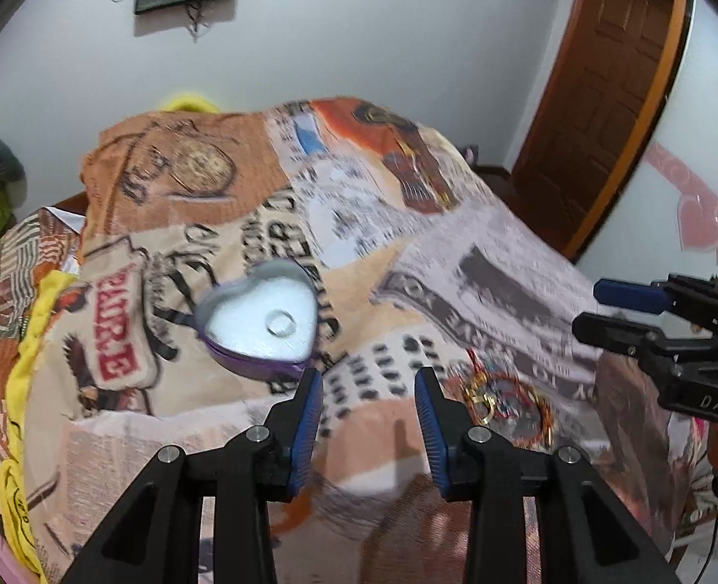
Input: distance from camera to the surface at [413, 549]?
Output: approximately 0.108 m
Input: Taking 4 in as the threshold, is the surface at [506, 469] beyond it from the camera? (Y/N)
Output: N
